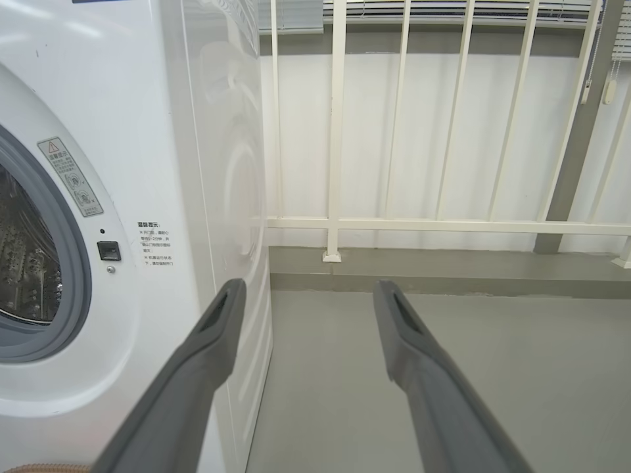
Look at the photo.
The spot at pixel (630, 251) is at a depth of 128.8 cm.
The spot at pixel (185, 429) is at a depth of 5.8 cm.
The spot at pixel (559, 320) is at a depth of 108.2 cm.
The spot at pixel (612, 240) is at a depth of 139.9 cm.
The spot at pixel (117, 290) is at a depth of 36.1 cm.
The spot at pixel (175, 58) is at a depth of 28.9 cm.
